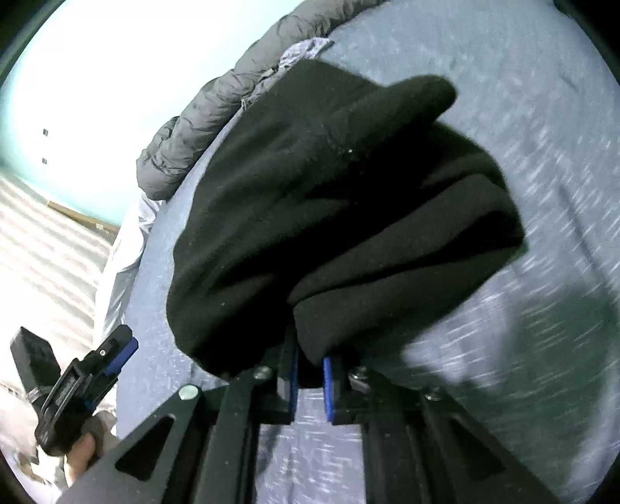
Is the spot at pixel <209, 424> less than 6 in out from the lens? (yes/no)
yes
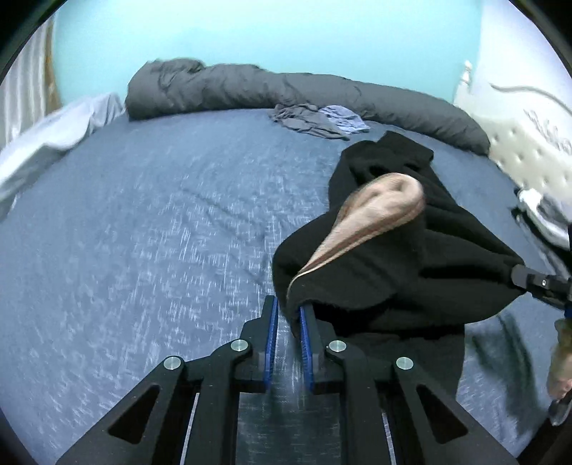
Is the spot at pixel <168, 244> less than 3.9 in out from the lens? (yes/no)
no
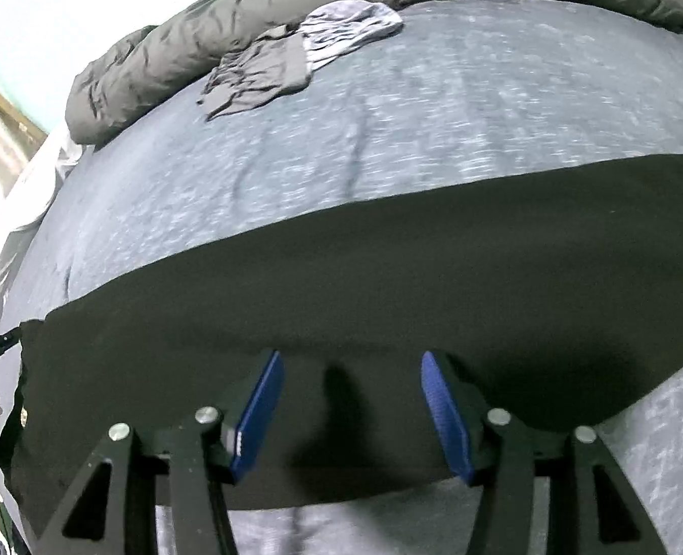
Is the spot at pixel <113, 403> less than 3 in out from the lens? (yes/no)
no
